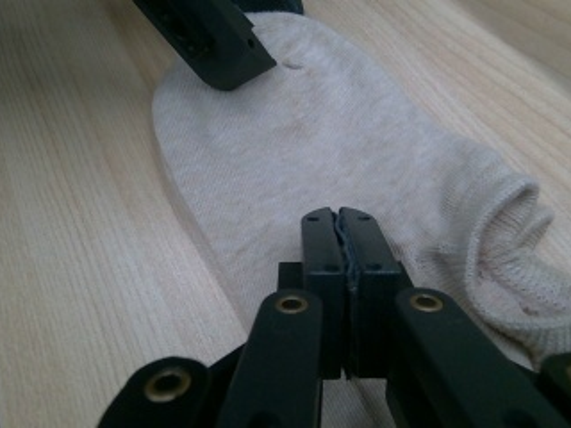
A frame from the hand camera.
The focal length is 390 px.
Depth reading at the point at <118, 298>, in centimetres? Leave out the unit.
12.2
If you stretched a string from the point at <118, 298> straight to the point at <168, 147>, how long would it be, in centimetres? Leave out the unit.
5.3
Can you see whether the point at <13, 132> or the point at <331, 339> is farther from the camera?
point at <13, 132>
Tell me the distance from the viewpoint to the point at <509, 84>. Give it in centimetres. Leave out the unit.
12.9
